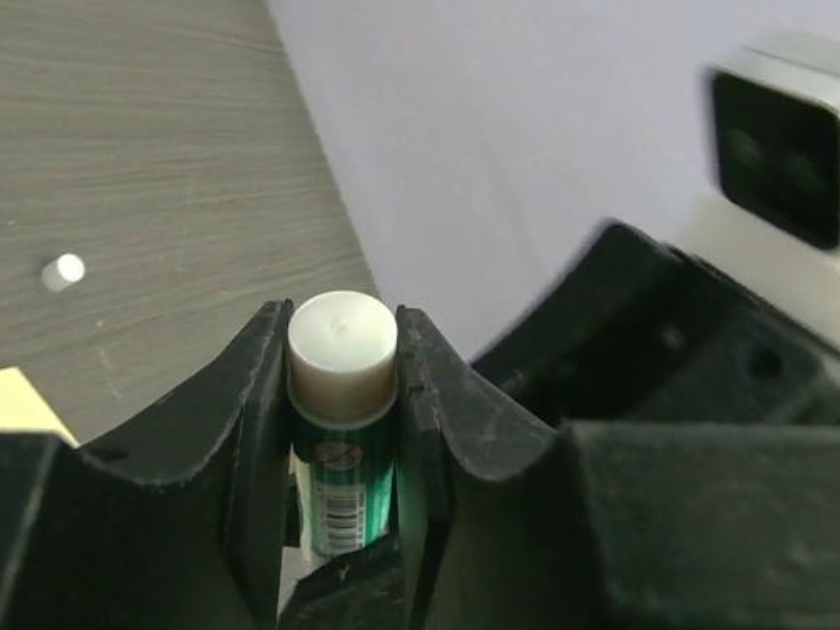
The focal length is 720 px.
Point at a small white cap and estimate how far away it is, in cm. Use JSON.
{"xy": [344, 330], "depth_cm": 11.6}
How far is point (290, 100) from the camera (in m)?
0.824
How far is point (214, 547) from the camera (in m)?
0.066
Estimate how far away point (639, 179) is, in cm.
69.8
